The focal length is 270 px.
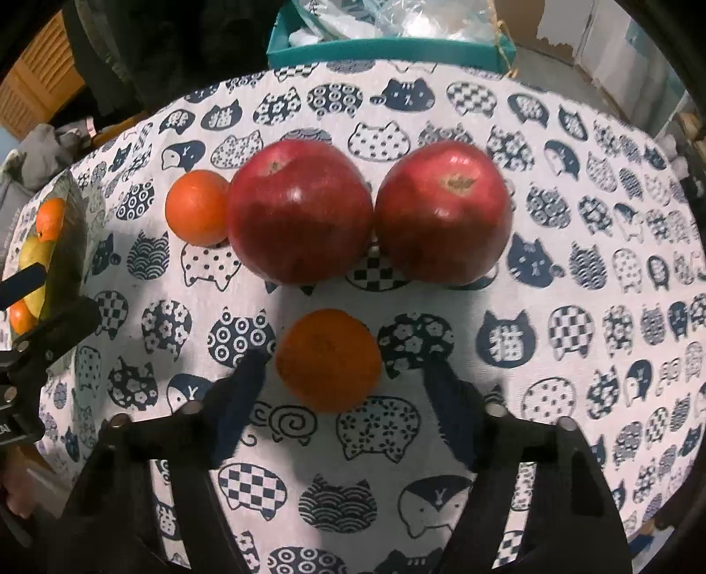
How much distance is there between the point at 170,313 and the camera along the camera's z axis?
5.69 inches

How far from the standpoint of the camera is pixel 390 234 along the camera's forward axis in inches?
4.37

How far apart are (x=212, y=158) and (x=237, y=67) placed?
49.7cm

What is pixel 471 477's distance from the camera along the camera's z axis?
0.101m

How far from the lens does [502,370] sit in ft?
0.403

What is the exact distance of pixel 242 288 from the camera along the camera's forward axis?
150 mm

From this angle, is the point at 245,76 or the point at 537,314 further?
the point at 245,76

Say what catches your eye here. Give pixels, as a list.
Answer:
- table (594, 421)

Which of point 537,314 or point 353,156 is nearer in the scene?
point 537,314

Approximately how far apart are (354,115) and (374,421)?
0.197m

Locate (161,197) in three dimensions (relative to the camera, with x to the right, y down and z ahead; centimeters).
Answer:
(-13.1, -6.4, 16.0)

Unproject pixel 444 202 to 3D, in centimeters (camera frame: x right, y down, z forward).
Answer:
(3.9, -3.2, 9.6)

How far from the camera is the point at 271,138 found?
0.174 meters

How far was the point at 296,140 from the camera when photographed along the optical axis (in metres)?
0.108

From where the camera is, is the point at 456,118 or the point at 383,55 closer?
the point at 456,118

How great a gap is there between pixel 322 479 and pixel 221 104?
0.284 metres

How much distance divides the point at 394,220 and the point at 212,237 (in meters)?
0.097

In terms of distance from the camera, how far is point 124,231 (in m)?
0.153
